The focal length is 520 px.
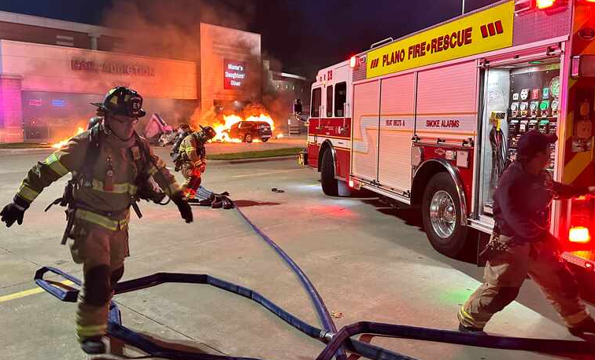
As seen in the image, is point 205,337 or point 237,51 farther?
point 237,51

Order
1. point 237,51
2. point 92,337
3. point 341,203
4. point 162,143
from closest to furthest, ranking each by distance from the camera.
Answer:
point 92,337
point 341,203
point 162,143
point 237,51

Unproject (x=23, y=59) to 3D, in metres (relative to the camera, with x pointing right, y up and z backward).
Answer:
(-15.77, 6.95, -29.46)

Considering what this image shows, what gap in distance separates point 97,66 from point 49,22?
14616mm

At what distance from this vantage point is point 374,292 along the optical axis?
463cm

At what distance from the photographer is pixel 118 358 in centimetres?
332

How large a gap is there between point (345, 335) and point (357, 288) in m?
1.34

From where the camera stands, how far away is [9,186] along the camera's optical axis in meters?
11.2

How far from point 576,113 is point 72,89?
105 feet

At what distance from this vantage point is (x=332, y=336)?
11.5ft

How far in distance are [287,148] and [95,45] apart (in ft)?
83.8

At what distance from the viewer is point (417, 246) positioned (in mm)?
6296

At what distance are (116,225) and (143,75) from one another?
32978 mm

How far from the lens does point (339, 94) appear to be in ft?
30.3

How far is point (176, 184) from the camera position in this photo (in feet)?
12.0

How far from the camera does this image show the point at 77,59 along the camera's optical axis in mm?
31217

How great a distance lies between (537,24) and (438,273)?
8.11ft

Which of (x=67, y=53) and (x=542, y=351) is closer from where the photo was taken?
(x=542, y=351)

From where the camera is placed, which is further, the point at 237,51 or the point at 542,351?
the point at 237,51

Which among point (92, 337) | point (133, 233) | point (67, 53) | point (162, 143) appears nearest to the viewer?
point (92, 337)

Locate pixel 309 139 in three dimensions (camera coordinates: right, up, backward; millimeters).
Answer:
(259, 866, -11067)

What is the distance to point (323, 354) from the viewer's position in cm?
319

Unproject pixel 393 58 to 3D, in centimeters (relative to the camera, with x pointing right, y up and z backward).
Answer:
(128, 163, -697)
